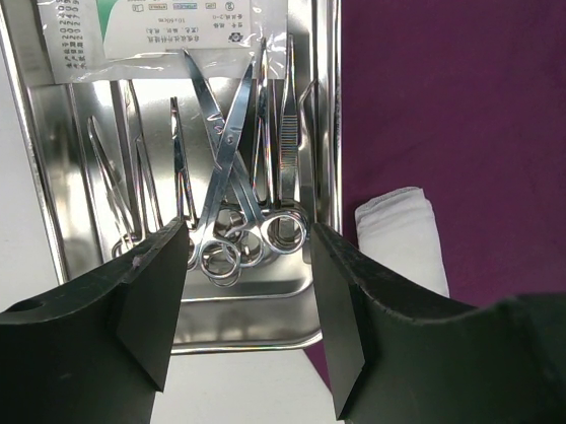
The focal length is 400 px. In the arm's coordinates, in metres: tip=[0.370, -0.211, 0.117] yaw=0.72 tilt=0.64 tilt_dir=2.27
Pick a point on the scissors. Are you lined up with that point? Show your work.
Scissors: at (257, 225)
Where the gripper would land if lowered straight down: (251, 174)
Error right in the image ≈ 0.003 m
Error up in the image ≈ -0.032 m
Image right, in the arm's axes = (cos(yaw), sin(yaw)) = (cos(0.72), sin(0.72)) = (0.752, 0.659)
Image up, in the arm's axes = (-sin(yaw), cos(yaw)) = (-0.659, 0.752)
Move = error right · image right + error up · image up = 0.003 · (0.752, 0.659) + (-0.032) · (-0.659, 0.752) = (0.023, -0.022) m
New position = tip + move = (0.370, -0.211) + (0.023, -0.022) = (0.393, -0.233) m
Distance to move = √(0.023² + (-0.022)²) = 0.032 m
Lined up (within 0.02 m)? 0.032 ≥ 0.02, so no
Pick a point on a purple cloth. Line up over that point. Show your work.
Purple cloth: at (465, 28)
Where the gripper would land if lowered straight down: (251, 174)
Error right in the image ≈ 0.123 m
Error up in the image ≈ 0.084 m
Image right, in the arm's axes = (cos(yaw), sin(yaw)) = (cos(0.72), sin(0.72)) = (0.752, 0.659)
Image up, in the arm's axes = (-sin(yaw), cos(yaw)) = (-0.659, 0.752)
Move = error right · image right + error up · image up = 0.123 · (0.752, 0.659) + 0.084 · (-0.659, 0.752) = (0.037, 0.144) m
New position = tip + move = (0.370, -0.211) + (0.037, 0.144) = (0.407, -0.067) m
Distance to move = √(0.037² + 0.144²) = 0.149 m
Lined up before moving (within 0.02 m)? 0.149 ≥ 0.02, so no
